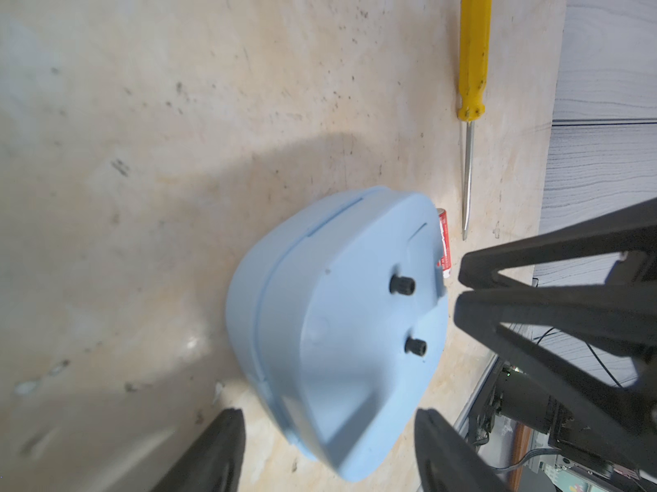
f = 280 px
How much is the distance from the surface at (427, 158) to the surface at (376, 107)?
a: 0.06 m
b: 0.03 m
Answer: a
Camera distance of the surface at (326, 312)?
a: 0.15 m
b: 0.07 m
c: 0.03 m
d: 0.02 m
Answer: b
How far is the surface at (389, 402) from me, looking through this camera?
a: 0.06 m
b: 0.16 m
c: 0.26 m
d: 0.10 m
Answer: d
